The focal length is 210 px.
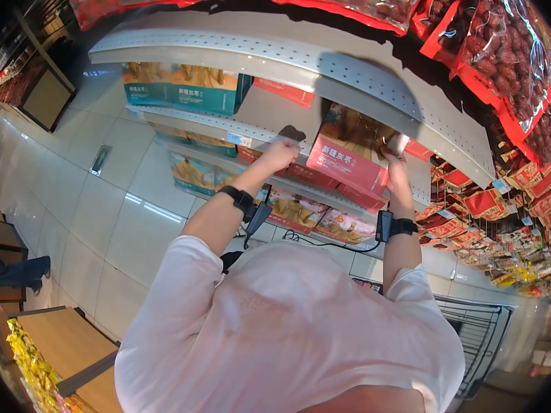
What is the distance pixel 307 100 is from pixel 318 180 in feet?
1.162

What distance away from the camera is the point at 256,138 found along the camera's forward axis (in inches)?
24.24

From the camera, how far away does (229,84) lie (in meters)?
0.521

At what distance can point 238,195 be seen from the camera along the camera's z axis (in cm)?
39.0

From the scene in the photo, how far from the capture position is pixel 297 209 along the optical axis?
115.3 cm

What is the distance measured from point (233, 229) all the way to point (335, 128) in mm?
353

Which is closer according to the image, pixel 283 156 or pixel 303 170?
pixel 283 156

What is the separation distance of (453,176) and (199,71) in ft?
2.903

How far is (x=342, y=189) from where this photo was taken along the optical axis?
895 millimetres

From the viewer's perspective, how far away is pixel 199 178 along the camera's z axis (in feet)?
3.820

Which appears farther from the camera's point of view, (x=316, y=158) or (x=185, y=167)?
(x=185, y=167)

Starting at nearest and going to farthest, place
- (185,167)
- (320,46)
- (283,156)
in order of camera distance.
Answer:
(320,46), (283,156), (185,167)

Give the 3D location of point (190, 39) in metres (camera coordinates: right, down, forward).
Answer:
(-0.177, -0.347, 0.313)

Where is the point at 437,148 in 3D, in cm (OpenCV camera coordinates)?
(35.2, -12.2, 34.7)

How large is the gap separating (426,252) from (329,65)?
2.177 meters

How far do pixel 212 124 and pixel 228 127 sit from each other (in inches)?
2.17

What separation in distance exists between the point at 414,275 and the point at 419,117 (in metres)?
0.316

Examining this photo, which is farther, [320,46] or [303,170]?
[303,170]

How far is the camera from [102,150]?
1.615 metres

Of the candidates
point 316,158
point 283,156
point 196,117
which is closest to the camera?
point 283,156

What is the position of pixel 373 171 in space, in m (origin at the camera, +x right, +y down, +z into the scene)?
(0.252, -0.089, 0.500)

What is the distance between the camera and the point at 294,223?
1290 millimetres

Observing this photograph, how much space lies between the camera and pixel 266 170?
427 mm
